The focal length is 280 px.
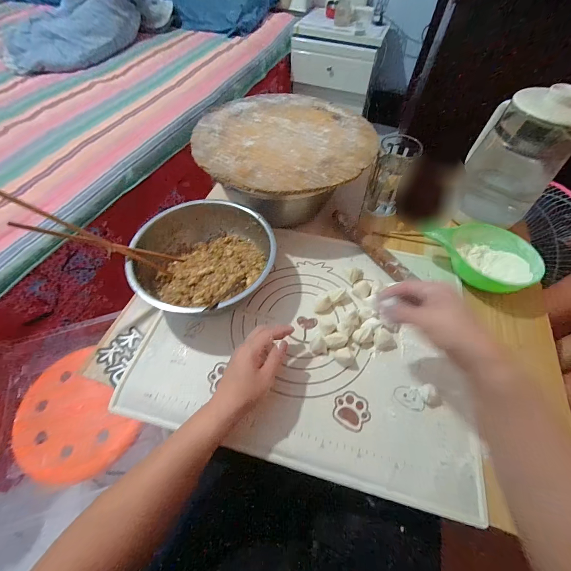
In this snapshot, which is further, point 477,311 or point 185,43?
point 185,43

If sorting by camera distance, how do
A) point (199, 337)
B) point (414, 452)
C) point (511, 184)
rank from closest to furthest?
point (414, 452) → point (199, 337) → point (511, 184)

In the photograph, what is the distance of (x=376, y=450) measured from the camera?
1.182ft

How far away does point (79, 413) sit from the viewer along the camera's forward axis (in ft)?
1.901

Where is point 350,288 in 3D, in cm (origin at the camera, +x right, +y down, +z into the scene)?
(11.8, 0.5, 49.9)

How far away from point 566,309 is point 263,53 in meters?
1.465

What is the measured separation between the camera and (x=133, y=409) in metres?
0.382

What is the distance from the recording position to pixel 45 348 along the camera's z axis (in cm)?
66.0

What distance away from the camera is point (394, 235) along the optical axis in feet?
1.870

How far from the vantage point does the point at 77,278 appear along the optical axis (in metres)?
0.733

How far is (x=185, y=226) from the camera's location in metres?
0.519

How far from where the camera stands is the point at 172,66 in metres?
1.130

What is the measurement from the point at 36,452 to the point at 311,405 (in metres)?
0.577

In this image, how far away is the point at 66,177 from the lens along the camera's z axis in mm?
759

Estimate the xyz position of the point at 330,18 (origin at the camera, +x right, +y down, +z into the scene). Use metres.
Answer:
(0.240, -1.416, 1.462)

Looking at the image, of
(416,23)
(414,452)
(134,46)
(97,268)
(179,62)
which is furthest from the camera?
(416,23)

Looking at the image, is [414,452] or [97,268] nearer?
[414,452]

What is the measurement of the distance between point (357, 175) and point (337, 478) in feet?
1.491

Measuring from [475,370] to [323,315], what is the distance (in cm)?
23.4

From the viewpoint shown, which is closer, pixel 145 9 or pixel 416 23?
pixel 145 9

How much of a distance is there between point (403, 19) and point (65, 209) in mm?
1959

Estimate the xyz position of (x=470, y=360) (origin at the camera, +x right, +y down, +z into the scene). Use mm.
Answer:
(187, 76, 279)

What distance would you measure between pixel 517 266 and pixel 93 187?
3.188ft
